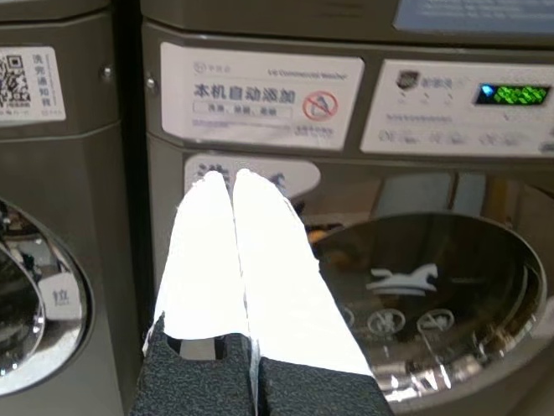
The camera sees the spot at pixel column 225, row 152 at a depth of 23.7 inches.
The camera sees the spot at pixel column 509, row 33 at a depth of 20.8 inches.
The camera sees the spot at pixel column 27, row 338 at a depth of 32.8 inches.
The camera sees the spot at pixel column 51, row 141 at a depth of 23.2 inches.
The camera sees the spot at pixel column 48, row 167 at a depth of 24.1 inches.
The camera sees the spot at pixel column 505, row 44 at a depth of 21.1 inches.
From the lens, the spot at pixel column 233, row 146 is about 23.5 inches away.
